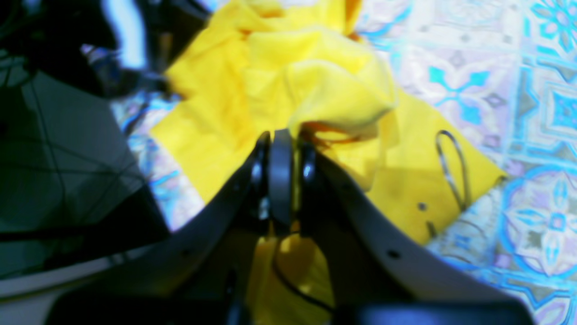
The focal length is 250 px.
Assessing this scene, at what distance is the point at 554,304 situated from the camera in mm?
175

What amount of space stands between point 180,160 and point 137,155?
68mm

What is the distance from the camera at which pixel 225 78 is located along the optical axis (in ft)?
0.741

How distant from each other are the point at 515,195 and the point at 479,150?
0.137 ft

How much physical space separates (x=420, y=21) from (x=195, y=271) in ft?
0.844

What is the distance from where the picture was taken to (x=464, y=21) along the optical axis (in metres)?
0.207

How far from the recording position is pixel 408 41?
0.705ft

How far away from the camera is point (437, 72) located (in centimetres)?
20.7

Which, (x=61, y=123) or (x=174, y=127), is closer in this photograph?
(x=174, y=127)

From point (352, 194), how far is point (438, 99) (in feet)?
0.578

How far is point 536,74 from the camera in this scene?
193 millimetres

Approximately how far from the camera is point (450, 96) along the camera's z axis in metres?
0.203

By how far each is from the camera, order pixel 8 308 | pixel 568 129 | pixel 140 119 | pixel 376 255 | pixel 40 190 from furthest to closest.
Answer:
pixel 40 190
pixel 140 119
pixel 568 129
pixel 8 308
pixel 376 255

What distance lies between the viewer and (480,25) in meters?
0.205

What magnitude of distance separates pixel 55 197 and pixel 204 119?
1.414m

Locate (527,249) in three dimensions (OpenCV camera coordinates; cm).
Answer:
(17.8, 6.4, 18.1)

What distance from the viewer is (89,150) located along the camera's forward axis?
3.794ft

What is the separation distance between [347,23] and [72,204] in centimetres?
144.0

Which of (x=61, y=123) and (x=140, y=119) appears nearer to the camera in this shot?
(x=140, y=119)

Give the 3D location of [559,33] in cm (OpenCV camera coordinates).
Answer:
(21.6, -10.3, 19.2)

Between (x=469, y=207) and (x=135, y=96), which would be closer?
(x=469, y=207)

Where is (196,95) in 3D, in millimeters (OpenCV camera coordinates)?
(-84, -62, 225)

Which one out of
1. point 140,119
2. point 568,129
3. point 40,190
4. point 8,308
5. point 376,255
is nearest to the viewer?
point 376,255
